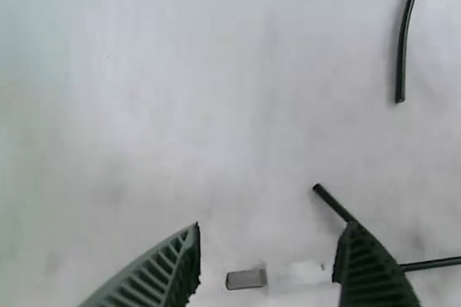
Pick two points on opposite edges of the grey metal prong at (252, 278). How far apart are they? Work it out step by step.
Physical span ≈ 1.8 cm
Edge pixels: (225, 281), (267, 277)
Span in pixels = sqrt((267 - 225)^2 + (281 - 277)^2) = 42 px
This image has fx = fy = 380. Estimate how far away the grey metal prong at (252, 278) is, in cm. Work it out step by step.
Distance from the camera = focal length * physical span / span in pixels = 380 * 1.8 / 42 = 16.3 cm
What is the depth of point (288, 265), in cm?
16.3
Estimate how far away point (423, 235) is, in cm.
16.0
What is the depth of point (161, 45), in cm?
18.1
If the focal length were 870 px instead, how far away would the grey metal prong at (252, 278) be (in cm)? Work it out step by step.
Distance from the camera = focal length * physical span / span in pixels = 870 * 1.8 / 42 = 37.3 cm
